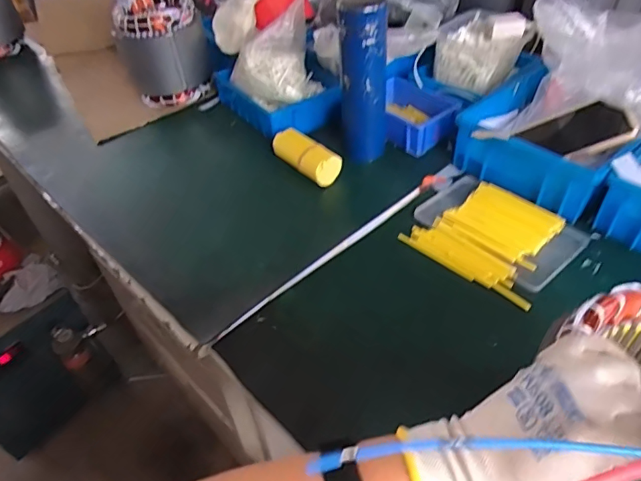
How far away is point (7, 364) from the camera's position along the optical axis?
107.0 cm

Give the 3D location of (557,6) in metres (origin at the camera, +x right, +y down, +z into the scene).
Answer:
(0.324, -0.319, 0.686)

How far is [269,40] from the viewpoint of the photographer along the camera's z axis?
0.806 metres

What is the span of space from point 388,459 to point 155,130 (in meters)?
0.791

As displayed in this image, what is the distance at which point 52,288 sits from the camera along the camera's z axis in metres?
1.128

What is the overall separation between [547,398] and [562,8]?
0.625 metres

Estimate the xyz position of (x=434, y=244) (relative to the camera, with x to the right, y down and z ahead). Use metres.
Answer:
(0.141, 0.006, 0.614)

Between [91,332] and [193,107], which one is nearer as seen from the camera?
[193,107]

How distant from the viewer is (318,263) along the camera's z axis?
60.2cm

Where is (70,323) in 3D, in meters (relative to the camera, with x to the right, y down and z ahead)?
(-0.594, 0.197, 1.142)

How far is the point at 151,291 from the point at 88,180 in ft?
1.049

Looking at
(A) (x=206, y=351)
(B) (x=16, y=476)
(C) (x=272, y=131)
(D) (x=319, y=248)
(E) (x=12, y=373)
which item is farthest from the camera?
(B) (x=16, y=476)

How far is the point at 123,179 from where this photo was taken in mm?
830

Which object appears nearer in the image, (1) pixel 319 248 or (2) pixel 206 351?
(2) pixel 206 351

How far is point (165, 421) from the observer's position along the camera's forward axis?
4.536 feet

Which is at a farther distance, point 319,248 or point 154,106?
point 154,106

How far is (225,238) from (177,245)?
69 millimetres

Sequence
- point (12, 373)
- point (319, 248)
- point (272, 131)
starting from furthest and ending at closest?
point (12, 373)
point (272, 131)
point (319, 248)

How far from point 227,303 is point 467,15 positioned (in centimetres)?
65.8

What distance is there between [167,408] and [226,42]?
3.340 feet

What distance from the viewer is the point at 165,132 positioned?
908mm

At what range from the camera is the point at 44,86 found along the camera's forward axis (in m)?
1.237

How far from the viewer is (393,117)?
0.728 m
